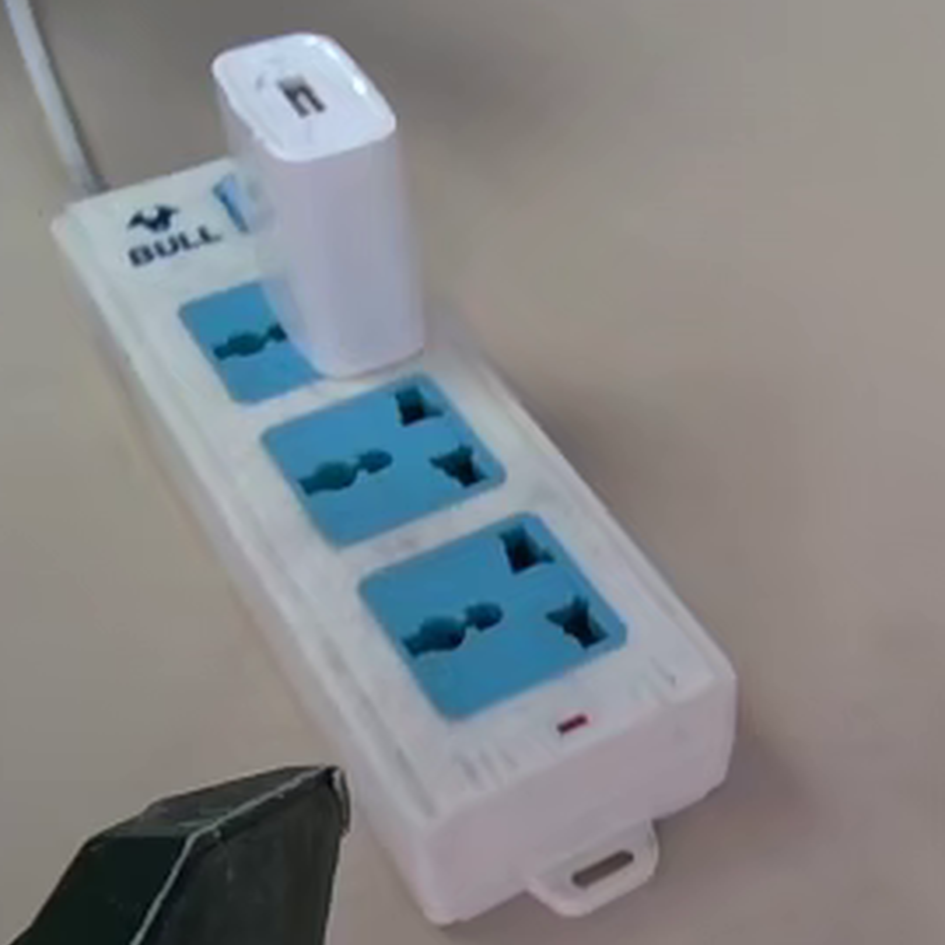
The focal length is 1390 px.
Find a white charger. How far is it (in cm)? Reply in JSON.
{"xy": [306, 117], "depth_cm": 22.7}
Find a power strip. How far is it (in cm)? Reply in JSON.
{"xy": [516, 687], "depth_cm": 21.3}
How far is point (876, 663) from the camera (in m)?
0.26
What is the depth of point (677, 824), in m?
0.24
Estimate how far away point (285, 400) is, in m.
0.25
